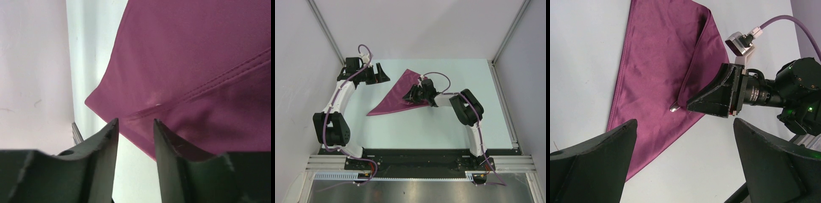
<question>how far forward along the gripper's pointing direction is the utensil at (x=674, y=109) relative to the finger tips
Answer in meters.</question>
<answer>0.138 m</answer>
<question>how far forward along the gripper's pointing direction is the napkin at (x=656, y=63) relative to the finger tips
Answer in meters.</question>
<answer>0.200 m</answer>
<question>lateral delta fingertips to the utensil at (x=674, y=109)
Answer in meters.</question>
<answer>0.022 m left</answer>
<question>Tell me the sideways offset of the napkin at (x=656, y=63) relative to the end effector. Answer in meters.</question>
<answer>0.059 m left</answer>
